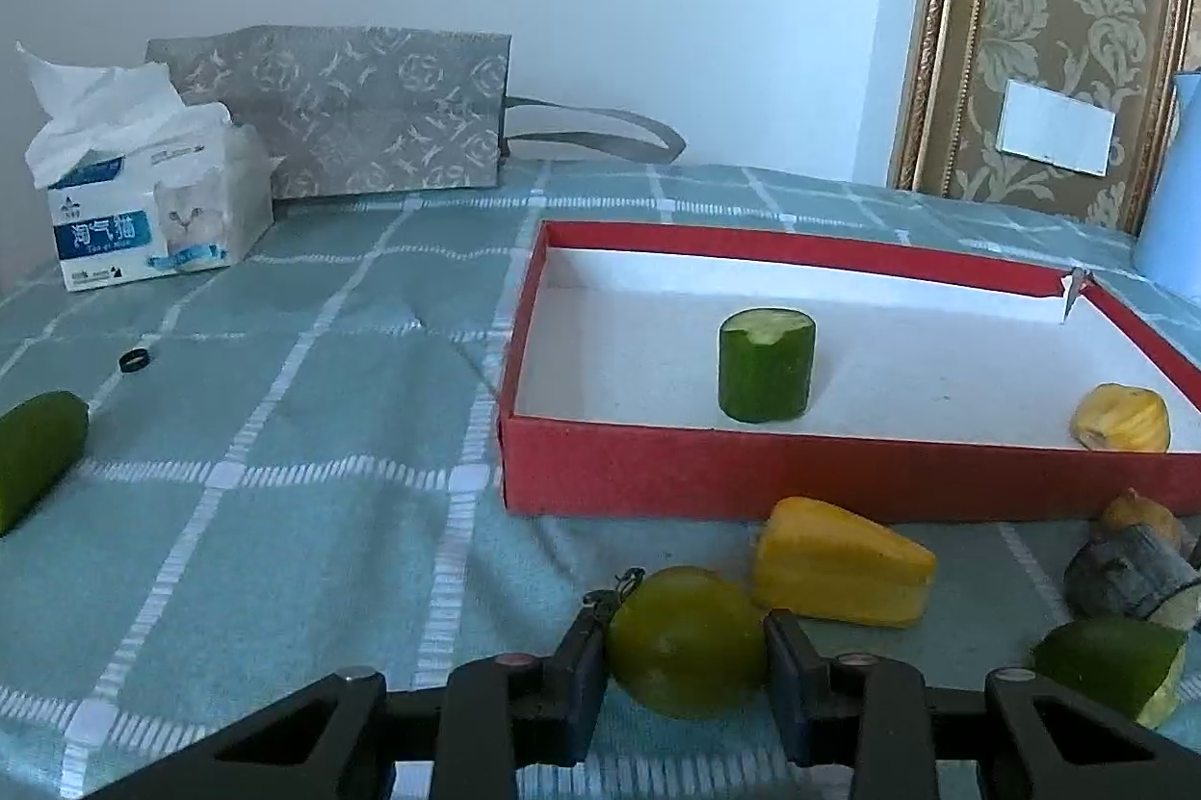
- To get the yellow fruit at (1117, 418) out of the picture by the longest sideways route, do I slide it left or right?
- left
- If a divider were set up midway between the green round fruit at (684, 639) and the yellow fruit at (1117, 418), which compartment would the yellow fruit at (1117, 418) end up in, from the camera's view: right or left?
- right
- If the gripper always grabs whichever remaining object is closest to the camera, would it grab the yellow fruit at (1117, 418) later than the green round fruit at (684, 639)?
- yes
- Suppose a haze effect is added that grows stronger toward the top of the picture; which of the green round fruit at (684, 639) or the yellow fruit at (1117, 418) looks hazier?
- the yellow fruit
